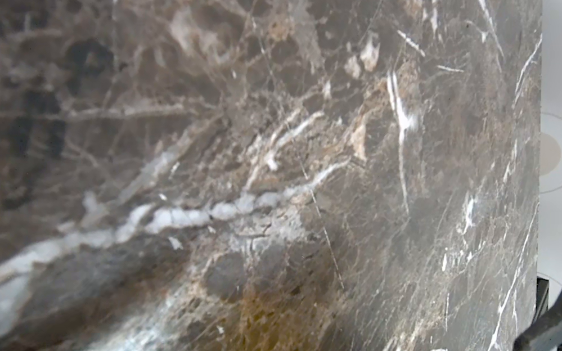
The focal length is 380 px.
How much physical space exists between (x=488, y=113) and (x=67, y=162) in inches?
11.47

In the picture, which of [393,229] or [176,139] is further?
[393,229]

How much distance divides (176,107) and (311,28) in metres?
0.064

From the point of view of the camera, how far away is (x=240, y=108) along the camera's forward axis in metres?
0.121

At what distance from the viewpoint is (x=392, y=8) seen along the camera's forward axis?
184mm

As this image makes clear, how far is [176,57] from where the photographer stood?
10.5 cm

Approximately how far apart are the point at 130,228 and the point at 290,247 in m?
0.062

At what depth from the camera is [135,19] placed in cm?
9.7

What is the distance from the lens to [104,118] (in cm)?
9.2

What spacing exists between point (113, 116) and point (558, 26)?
1.633 feet

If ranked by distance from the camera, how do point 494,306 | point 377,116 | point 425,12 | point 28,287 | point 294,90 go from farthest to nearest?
point 494,306, point 425,12, point 377,116, point 294,90, point 28,287

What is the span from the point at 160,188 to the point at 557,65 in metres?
0.497

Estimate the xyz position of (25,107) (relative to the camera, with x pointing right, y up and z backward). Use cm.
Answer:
(-5.3, 1.3, -8.0)

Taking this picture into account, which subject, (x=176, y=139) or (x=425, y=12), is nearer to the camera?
(x=176, y=139)

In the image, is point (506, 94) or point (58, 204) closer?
point (58, 204)

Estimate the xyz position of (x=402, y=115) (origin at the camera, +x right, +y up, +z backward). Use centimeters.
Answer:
(6.1, 2.7, -19.7)

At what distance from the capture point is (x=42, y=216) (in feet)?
0.269

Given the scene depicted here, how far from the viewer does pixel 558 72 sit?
17.54 inches

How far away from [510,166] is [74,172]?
0.363m

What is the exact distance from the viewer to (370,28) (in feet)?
0.565

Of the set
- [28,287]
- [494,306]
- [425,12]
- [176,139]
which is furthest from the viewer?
[494,306]

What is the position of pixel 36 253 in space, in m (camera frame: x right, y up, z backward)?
(-0.054, -0.016, -0.081)

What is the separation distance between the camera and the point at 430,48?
0.706 ft
